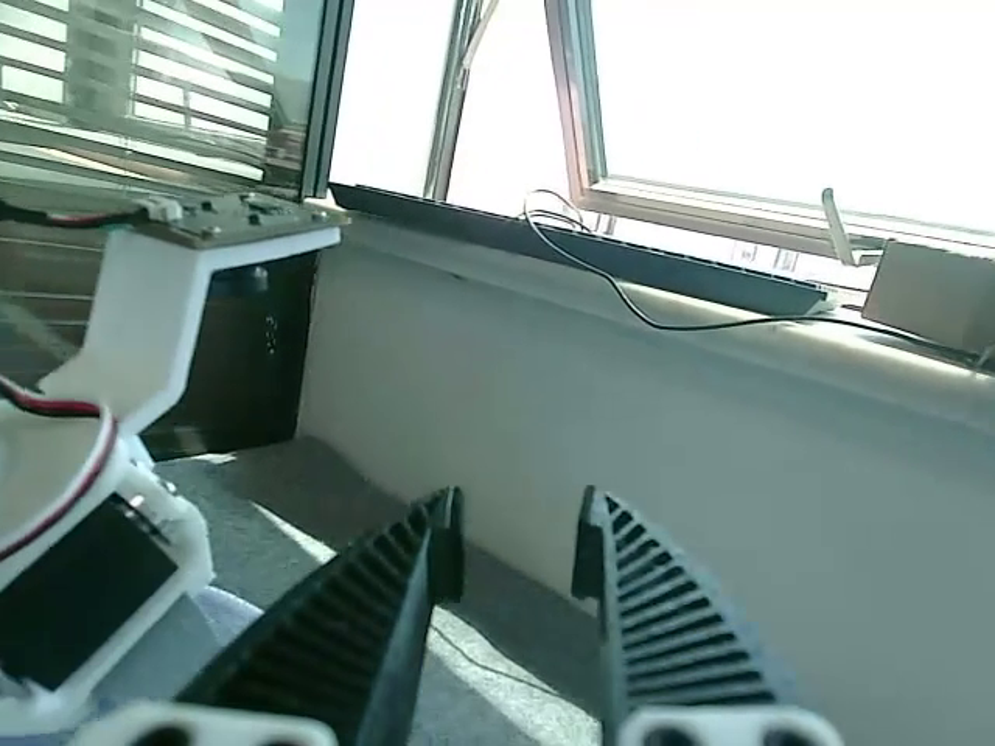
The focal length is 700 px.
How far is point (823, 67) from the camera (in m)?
0.731
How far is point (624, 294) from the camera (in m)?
0.451
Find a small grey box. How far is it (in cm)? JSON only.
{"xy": [933, 294], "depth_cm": 39.5}
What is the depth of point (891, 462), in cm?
41.5
